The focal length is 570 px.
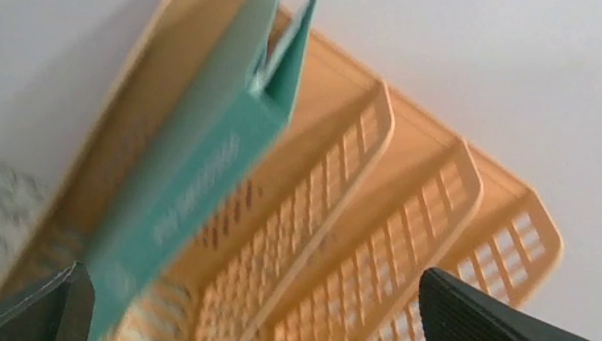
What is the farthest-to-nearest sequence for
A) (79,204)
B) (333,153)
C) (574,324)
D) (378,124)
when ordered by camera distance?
(574,324) > (79,204) > (333,153) > (378,124)

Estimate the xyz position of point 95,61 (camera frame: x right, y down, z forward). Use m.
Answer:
(-0.166, -0.088, 0.450)

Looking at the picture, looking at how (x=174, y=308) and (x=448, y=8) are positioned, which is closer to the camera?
(x=448, y=8)

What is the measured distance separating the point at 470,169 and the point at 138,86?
251 mm

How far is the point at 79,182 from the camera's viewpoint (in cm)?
46.5

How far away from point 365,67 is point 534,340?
0.35 meters

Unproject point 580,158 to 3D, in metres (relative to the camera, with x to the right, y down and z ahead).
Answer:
(0.246, -0.010, 0.519)

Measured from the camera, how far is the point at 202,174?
0.20 meters

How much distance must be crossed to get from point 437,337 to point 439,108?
1.228ft

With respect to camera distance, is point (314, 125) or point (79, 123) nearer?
point (314, 125)

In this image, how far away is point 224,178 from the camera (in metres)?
0.19

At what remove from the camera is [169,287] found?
1.711 ft

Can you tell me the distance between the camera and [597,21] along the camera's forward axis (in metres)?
0.45

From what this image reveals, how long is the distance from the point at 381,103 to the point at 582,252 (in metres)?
0.32

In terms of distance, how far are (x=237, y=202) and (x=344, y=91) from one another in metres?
0.13

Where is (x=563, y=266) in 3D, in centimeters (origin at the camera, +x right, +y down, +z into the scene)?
(26.9, 10.0, 59.7)

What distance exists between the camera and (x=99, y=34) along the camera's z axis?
0.44 metres

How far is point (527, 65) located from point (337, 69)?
0.16 metres

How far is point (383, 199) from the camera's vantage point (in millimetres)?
481

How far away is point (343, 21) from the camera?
438 millimetres

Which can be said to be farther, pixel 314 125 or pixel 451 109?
pixel 451 109

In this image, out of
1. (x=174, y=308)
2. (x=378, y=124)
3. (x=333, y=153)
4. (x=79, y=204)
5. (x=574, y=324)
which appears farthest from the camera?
(x=574, y=324)

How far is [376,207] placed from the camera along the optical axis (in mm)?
485
